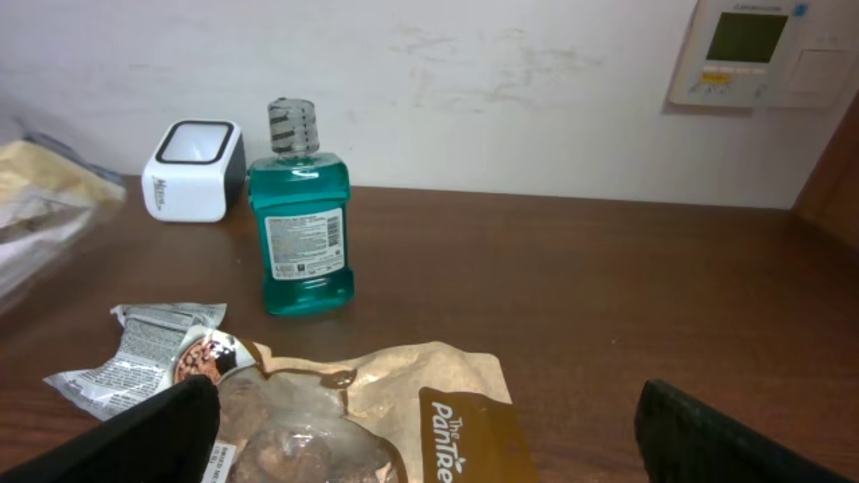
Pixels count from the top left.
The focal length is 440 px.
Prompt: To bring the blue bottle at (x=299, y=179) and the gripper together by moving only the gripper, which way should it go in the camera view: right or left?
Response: left

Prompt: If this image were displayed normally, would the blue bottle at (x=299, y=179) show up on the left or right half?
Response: left

